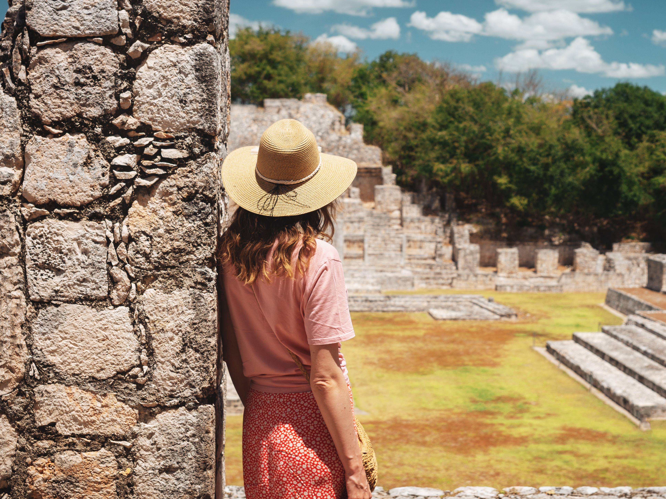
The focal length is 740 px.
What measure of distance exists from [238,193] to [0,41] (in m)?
0.83

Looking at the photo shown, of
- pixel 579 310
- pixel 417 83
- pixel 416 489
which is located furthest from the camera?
pixel 417 83

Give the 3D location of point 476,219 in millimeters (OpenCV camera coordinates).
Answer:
(5519, -1135, 28051)

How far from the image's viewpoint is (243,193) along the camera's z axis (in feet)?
7.17

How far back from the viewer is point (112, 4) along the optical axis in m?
2.17

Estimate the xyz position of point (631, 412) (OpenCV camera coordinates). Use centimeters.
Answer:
(405, 222, 979)

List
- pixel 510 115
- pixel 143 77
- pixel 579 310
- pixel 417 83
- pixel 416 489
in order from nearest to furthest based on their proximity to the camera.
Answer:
pixel 143 77 < pixel 416 489 < pixel 579 310 < pixel 510 115 < pixel 417 83

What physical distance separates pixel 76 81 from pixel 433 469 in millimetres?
6454

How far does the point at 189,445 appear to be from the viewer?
2.23 meters

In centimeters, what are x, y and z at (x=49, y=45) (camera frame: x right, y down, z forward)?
(-82, -59, 219)

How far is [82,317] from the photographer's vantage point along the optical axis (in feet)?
7.27

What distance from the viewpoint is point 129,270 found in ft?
7.24

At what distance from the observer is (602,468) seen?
7.80 metres

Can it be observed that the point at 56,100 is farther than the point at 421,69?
No

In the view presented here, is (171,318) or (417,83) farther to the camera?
(417,83)

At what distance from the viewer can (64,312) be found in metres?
2.22

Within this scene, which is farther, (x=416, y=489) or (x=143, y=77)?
(x=416, y=489)

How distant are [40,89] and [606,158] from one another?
84.1ft

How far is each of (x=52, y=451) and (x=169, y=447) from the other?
13.5 inches

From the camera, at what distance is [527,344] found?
45.6ft

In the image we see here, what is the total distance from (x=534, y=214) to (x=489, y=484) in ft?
71.4

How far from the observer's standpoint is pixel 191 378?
2.21 m

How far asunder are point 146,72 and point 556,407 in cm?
919
